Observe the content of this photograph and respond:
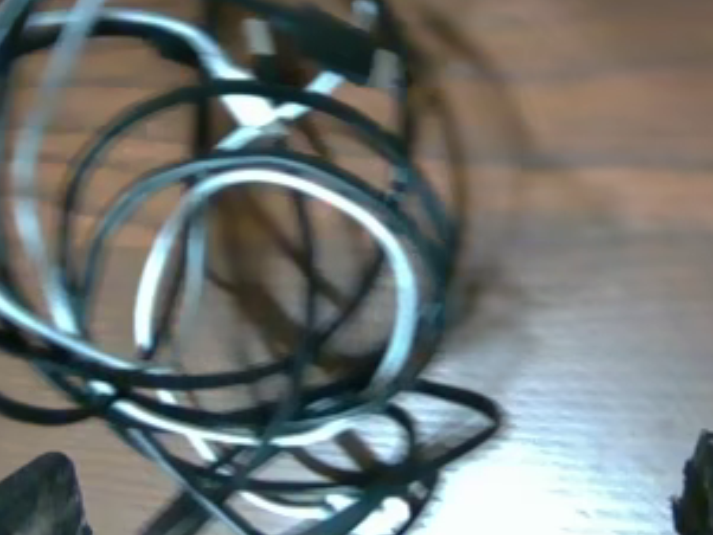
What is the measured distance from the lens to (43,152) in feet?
0.95

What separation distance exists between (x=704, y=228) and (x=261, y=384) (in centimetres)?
14.9

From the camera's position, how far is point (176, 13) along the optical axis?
0.26 meters

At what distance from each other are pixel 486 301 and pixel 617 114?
0.218 feet

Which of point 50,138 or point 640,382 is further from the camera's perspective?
point 50,138

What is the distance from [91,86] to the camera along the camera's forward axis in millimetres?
277

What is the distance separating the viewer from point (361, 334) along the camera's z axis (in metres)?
0.25

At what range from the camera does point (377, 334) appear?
0.25m

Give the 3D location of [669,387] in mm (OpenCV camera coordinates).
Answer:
(89, 34, 219)

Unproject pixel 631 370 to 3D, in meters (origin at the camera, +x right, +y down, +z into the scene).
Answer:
(0.079, 0.030, 0.222)

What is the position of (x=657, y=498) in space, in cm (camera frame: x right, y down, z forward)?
(8.7, 6.7, 22.3)

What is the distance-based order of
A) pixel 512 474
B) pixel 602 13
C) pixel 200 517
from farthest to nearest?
pixel 200 517 → pixel 512 474 → pixel 602 13

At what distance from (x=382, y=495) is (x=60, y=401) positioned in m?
0.13

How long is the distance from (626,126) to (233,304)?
5.49 inches

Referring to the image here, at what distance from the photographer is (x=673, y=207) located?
213mm

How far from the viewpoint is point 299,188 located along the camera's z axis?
22.8 centimetres

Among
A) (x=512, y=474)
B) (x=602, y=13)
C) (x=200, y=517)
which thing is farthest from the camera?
(x=200, y=517)

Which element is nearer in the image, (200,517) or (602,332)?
(602,332)

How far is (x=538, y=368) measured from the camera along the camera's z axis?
9.11 inches

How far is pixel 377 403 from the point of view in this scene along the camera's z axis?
0.24 metres

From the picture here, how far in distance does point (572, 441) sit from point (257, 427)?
96mm
